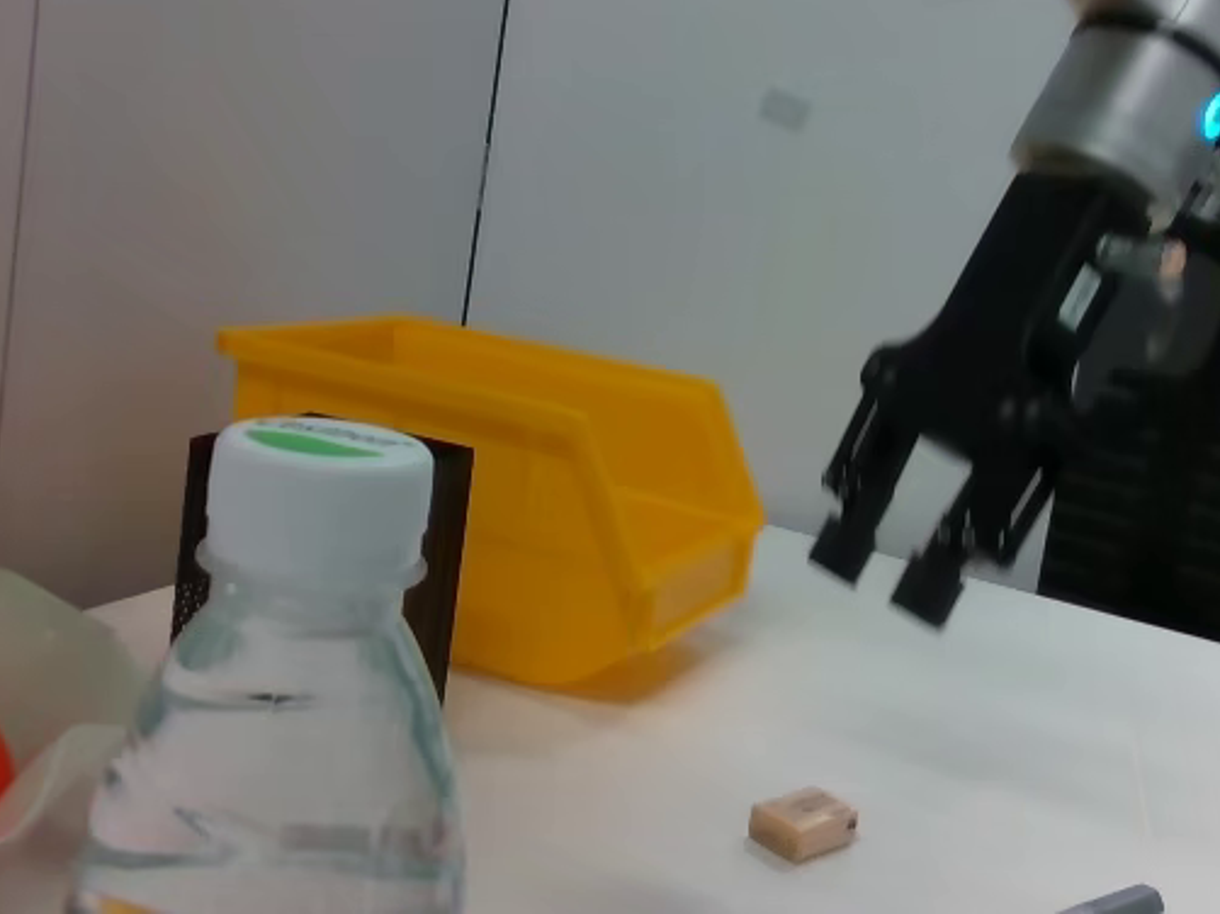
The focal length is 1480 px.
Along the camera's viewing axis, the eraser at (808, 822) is 49.1 centimeters out.
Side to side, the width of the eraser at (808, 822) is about 2.3 centimeters.
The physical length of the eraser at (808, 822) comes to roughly 3.6 centimeters.
